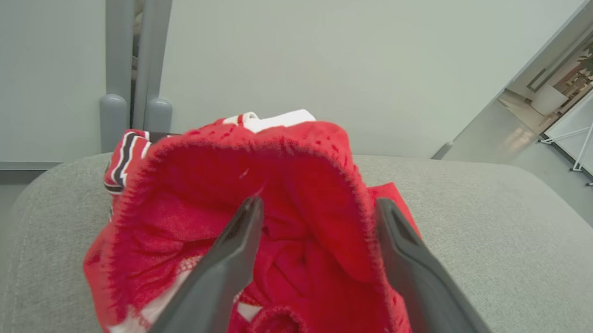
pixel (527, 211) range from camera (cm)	52.2
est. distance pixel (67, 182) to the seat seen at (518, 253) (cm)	55.4
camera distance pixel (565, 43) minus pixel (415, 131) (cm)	249.6
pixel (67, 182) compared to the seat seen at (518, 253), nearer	pixel (67, 182)
